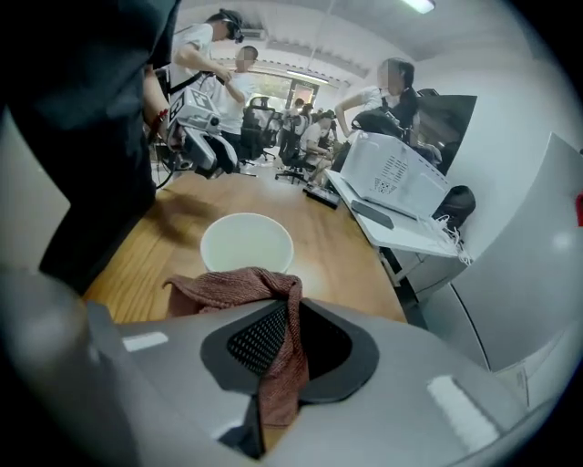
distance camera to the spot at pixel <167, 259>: 18 centimeters
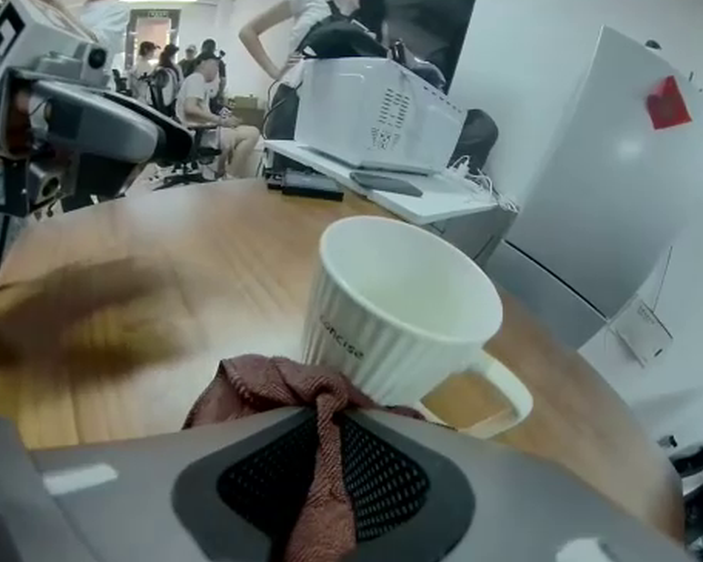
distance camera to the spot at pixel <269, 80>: 246 centimeters
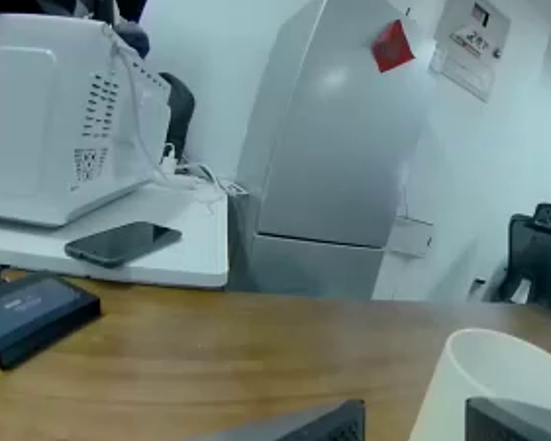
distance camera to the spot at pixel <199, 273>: 38 centimeters
